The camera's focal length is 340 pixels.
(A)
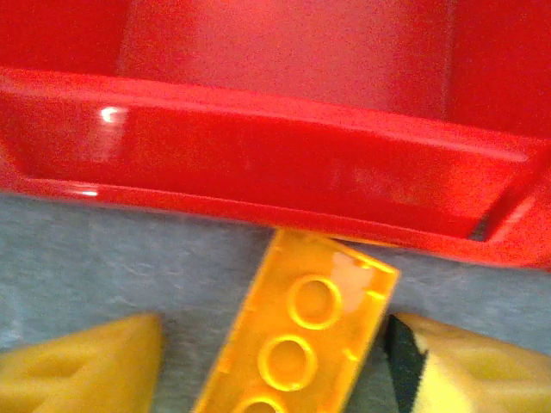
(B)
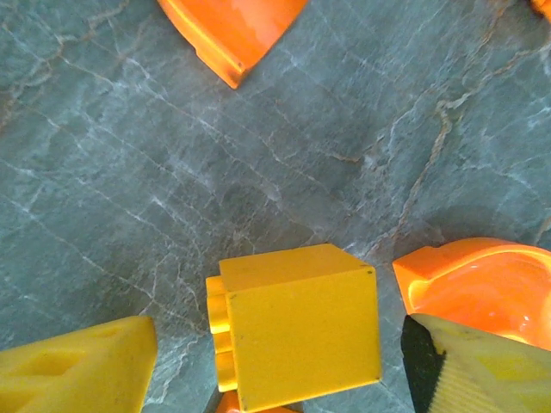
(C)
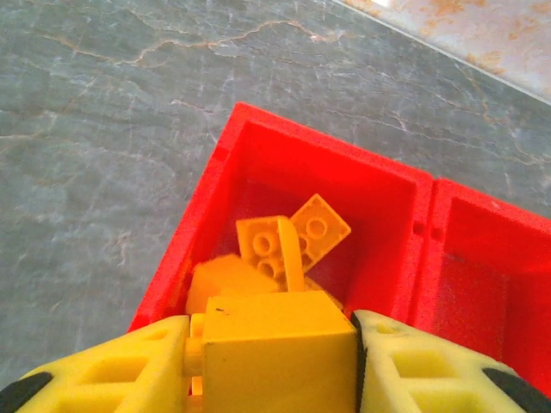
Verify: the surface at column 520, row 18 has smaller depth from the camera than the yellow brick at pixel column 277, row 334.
Nope.
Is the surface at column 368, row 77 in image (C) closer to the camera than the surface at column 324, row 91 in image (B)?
Nope.
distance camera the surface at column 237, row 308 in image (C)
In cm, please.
9.1cm.
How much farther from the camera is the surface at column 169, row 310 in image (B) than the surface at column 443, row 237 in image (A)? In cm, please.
4.3cm.
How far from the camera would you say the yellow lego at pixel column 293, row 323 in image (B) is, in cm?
8.2cm.
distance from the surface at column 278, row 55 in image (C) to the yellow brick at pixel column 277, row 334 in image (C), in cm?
28.0cm.
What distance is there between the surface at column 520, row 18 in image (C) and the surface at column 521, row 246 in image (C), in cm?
22.9cm.
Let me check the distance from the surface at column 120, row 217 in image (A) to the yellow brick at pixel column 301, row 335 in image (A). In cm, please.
6.1cm.
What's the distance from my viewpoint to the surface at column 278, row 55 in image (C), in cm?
30.2cm.
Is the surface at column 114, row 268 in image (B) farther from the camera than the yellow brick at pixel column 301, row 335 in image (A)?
Yep.
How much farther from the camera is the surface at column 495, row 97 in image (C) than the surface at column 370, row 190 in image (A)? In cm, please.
26.0cm.
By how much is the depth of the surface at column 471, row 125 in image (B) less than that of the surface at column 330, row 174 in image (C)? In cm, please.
8.2cm.
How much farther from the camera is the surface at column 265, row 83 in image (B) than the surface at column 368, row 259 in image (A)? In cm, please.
2.4cm.
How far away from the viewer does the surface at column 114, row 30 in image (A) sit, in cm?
9.6cm.
